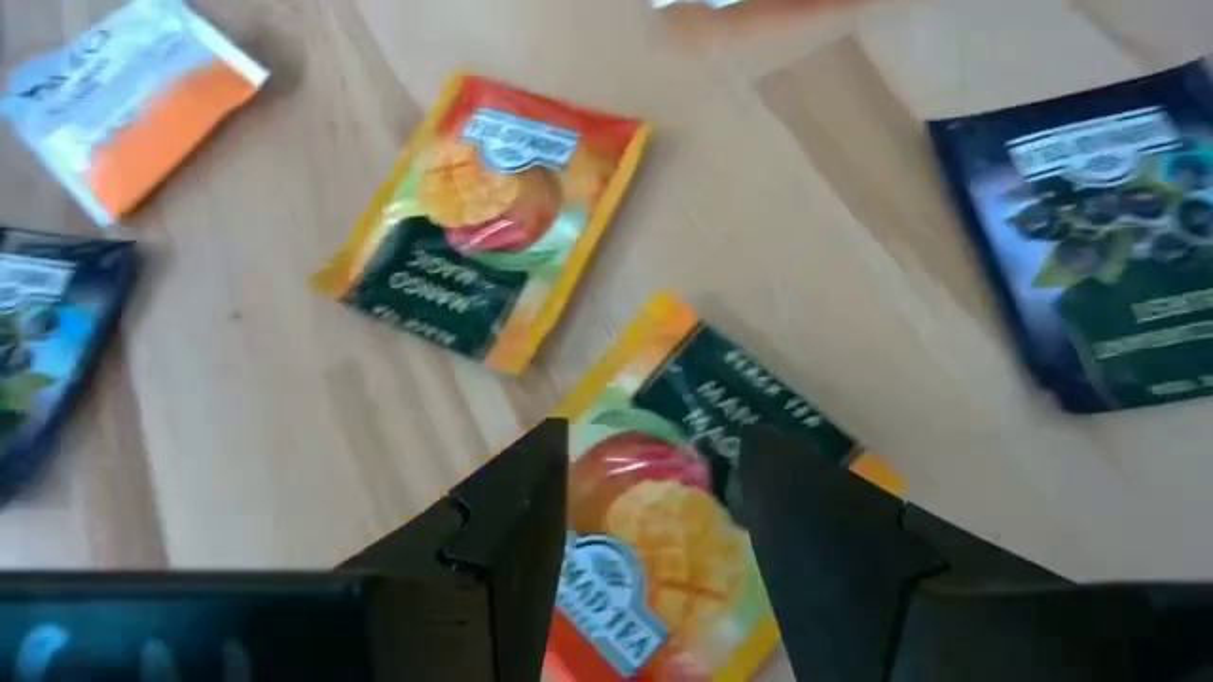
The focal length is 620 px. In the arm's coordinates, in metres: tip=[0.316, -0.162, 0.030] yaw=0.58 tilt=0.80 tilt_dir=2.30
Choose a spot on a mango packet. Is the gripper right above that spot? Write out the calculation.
Mango packet: at (652, 512)
Spot straight below the gripper: (675, 481)
Error right in the picture ~ -0.005 m
Error up in the picture ~ -0.006 m
Picture right, in the arm's axes = (cos(yaw), sin(yaw)) = (cos(0.58), sin(0.58)) = (0.836, 0.548)
Picture up, in the arm's axes = (-sin(yaw), cos(yaw)) = (-0.548, 0.836)
Move = error right * picture right + error up * picture up = -0.005 * (0.836, 0.548) + (-0.006) * (-0.548, 0.836) = (-0.001, -0.008) m
New position = tip + move = (0.316, -0.162) + (-0.001, -0.008) = (0.315, -0.170) m
Length of the move = sqrt((-0.001)**2 + (-0.008)**2) = 0.008 m
Lined up (within 0.02 m)? 0.008 < 0.02, so yes
